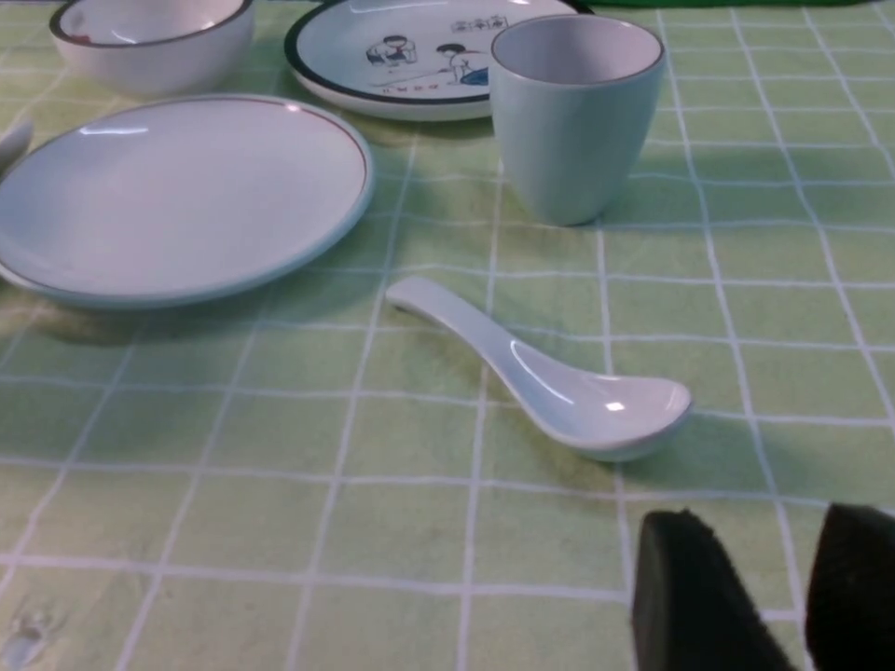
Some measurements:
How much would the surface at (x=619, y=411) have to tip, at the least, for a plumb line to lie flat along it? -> 64 degrees
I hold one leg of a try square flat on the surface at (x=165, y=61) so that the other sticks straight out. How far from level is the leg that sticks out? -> 14 degrees
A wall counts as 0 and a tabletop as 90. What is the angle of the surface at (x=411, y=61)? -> 89 degrees
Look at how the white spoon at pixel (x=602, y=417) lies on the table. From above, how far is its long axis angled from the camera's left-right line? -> 42 degrees
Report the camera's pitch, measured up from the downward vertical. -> 49 degrees
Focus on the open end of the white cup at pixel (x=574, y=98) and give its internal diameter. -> 7 cm
